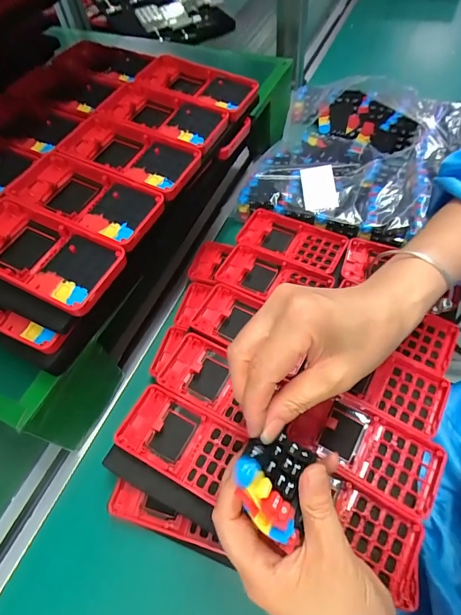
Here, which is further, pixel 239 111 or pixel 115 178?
pixel 239 111

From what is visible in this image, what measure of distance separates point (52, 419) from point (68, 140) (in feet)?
0.862

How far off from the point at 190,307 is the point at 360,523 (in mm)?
272

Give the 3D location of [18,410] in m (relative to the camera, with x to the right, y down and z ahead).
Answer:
(-0.167, 0.081, 0.292)

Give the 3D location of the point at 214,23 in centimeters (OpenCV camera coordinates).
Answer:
(-4.0, -71.8, 93.9)

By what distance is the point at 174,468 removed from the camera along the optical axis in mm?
317

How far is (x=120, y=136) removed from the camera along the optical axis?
36.6 cm

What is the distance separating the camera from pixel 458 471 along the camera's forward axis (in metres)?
0.362

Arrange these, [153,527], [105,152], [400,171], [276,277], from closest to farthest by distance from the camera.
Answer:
[153,527] → [105,152] → [276,277] → [400,171]

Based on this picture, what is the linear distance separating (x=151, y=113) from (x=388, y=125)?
0.381 metres

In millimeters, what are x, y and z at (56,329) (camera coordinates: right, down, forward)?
(-125, 16, 267)

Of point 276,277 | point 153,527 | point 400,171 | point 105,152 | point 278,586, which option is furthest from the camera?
point 400,171

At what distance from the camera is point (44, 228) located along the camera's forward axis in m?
0.306

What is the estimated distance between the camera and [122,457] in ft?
1.095

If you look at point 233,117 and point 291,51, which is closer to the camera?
point 233,117

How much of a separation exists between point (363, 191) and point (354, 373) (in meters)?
0.346

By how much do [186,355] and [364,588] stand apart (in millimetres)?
236

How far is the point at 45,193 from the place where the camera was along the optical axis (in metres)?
0.320

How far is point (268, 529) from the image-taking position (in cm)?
21.1

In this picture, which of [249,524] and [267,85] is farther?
[267,85]

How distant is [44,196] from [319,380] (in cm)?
27.3

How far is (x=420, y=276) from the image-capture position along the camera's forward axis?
0.873ft

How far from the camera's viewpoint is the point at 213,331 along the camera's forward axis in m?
0.390
